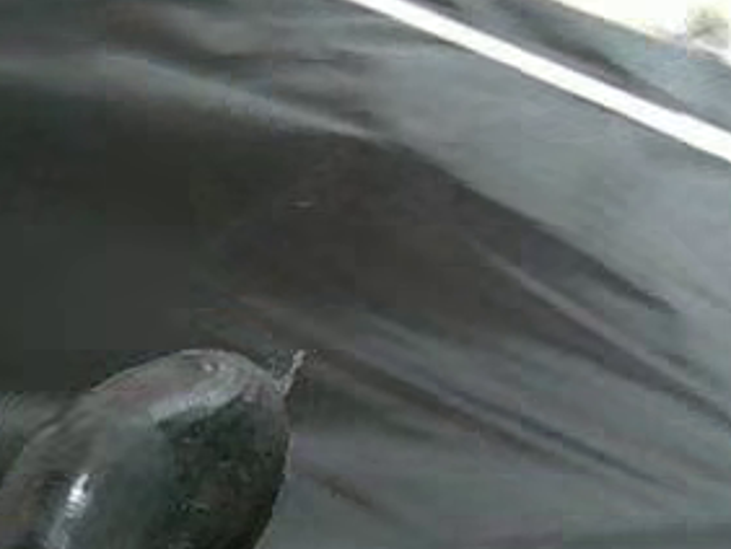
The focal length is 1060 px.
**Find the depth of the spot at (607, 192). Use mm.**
432

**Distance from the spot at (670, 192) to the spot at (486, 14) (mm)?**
221

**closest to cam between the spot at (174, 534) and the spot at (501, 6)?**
spot at (174, 534)

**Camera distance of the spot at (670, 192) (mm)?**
437

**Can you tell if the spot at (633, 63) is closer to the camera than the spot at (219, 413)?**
no

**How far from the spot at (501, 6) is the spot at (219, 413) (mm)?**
576

